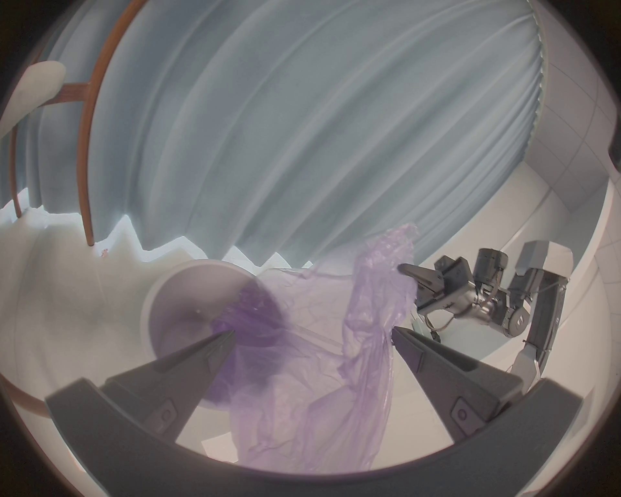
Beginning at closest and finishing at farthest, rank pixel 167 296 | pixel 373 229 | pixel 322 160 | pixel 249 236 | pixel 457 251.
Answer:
pixel 167 296
pixel 322 160
pixel 249 236
pixel 373 229
pixel 457 251

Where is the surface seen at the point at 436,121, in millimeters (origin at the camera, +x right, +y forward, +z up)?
(437, 404, 441)

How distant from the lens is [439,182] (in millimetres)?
688

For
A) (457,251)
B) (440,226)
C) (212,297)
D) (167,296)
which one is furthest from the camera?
(457,251)

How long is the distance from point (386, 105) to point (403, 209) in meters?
0.542

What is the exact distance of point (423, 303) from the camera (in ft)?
0.774

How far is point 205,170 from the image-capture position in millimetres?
356

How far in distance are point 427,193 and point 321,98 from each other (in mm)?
737

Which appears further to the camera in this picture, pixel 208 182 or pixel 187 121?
pixel 208 182

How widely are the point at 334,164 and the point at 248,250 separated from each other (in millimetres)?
404

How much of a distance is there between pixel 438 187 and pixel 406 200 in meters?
0.275

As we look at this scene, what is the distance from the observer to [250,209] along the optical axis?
1.309ft

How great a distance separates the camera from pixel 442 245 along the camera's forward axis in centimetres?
168.2

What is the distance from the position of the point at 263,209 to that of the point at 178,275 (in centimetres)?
34.7

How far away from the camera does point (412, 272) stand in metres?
0.209

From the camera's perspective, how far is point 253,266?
0.608 meters

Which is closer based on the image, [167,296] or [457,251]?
[167,296]

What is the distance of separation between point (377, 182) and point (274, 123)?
15.12 inches

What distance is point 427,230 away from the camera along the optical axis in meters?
1.124

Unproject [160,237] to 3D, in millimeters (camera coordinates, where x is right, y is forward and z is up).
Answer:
(-414, 366, 32)

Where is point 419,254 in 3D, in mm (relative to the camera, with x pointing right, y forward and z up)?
(1082, 1489, -62)

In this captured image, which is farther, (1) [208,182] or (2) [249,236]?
(2) [249,236]

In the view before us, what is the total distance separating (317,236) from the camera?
0.650 meters
